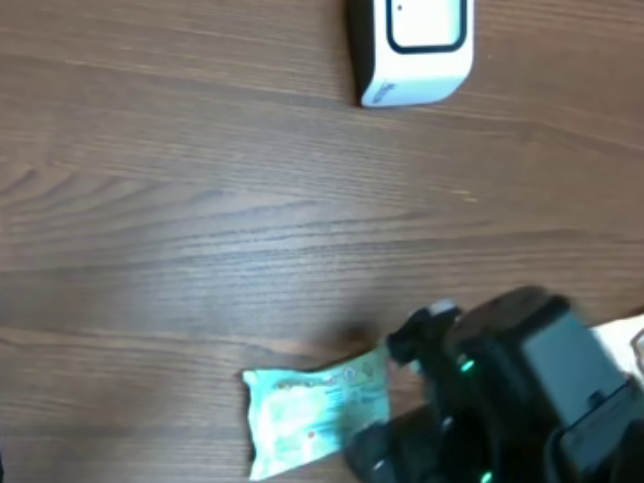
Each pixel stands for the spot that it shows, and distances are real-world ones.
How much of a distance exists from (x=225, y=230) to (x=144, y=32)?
17.9 cm

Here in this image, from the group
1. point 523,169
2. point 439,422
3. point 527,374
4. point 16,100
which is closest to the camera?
point 527,374

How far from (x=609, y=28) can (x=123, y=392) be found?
1.943 ft

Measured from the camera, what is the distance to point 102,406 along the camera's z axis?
42.5 centimetres

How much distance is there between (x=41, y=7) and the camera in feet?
1.472

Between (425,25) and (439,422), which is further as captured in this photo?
(425,25)

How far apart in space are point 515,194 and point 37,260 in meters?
0.425

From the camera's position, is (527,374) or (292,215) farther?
(292,215)

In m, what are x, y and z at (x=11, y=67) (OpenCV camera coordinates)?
(-0.244, -0.137, 0.437)

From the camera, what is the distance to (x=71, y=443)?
0.416m

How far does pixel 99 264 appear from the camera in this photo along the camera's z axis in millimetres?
437

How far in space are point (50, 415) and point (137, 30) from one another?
31.5 cm

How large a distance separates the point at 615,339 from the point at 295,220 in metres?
0.316

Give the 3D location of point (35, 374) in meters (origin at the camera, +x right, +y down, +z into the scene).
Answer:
(-0.215, 0.100, 0.415)

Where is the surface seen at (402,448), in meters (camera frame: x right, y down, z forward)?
(0.050, 0.128, 0.353)

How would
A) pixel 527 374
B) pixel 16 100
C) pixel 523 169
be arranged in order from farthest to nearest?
pixel 523 169 > pixel 16 100 > pixel 527 374

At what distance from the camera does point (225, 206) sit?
472mm

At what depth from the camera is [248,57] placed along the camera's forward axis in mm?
493

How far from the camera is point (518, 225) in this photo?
54.9 cm

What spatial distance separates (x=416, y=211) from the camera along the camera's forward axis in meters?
0.521

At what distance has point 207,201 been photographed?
1.535 feet

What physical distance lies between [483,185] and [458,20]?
0.497 feet
